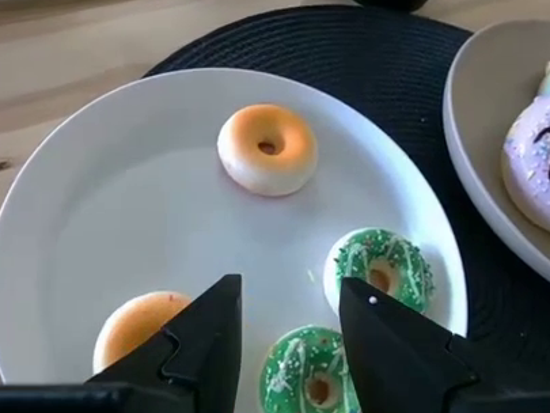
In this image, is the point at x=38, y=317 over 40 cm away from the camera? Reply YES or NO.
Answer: NO
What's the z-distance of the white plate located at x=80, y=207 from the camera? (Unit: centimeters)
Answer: approximately 19.6 cm
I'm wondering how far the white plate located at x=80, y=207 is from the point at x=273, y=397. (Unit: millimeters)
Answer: approximately 118 mm
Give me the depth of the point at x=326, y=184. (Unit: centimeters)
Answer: approximately 23.2 cm
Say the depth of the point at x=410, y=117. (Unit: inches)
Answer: approximately 10.8 in
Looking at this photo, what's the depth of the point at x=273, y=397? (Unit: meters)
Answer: approximately 0.166 m
